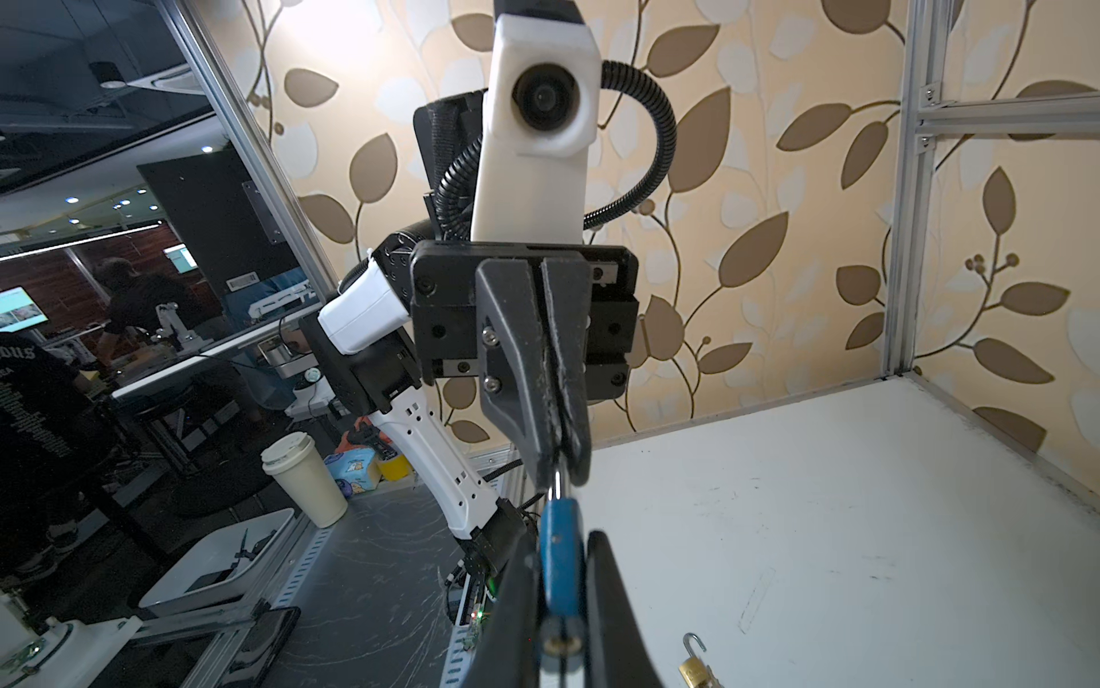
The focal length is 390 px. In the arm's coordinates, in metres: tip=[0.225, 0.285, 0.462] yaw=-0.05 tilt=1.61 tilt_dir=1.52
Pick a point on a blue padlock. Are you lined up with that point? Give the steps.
Blue padlock: pixel (560, 565)
Spot straight below the gripper: (560, 555)
Gap right in the image ≈ 0.004 m
Gap up in the image ≈ -0.013 m
Image right, in the arm's axes = (cos(yaw), sin(yaw)) = (cos(-0.05), sin(-0.05)) = (0.999, -0.050)
Image up, in the arm's axes = (-sin(yaw), cos(yaw)) = (0.050, 0.999)
Move = gap right * image right + gap up * image up = 0.004 * (0.999, -0.050) + (-0.013) * (0.050, 0.999) = (0.003, -0.013) m
Target = tip + move = (0.225, 0.285) + (0.003, -0.013) = (0.228, 0.272) m
Distance to move = sqrt(0.003^2 + (-0.013)^2) = 0.013 m
Lined up (within 0.02 m)? 0.013 < 0.02, so yes
